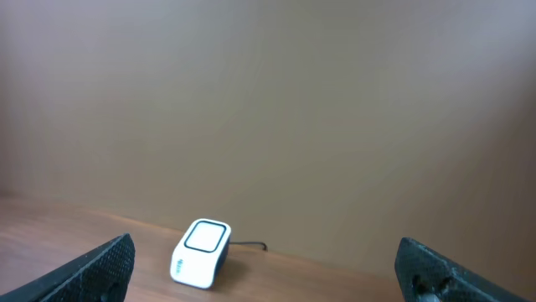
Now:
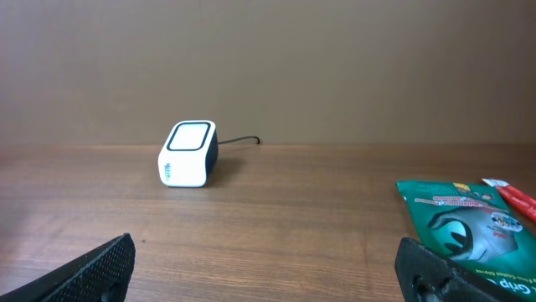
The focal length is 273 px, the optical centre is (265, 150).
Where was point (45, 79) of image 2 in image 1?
[95, 151]
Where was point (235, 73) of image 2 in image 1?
[257, 184]
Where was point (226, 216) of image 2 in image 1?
out of view
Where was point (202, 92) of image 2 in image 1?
[224, 193]
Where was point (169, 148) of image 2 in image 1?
[186, 244]
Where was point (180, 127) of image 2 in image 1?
[199, 224]
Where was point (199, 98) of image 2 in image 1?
[221, 197]
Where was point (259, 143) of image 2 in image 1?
[265, 249]
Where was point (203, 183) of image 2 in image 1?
[207, 286]
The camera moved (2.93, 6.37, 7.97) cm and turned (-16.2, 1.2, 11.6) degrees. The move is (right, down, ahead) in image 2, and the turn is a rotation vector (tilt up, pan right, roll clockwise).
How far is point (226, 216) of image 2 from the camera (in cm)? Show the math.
Same point in image 1: out of view, so can't triangulate
Depth ≈ 41.0 cm
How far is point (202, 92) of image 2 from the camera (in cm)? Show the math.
Same point in image 1: (224, 193)
Lens distortion: small
With the camera's turn undone = (224, 193) rotated by (16.2, -1.2, -11.6) degrees = (220, 124)
Disparity in y = 124 - 92 = 32 px
Pixels from centre = 124 - 150 = -26 px
Depth = (focal length × move down - pixels from centre × move ahead) / disparity = (273 × 6.37 - (-26) × 7.97) / 32 = (1739.01 - (-207.22)) / 32 = 1946.23 / 32 = 60.8 cm
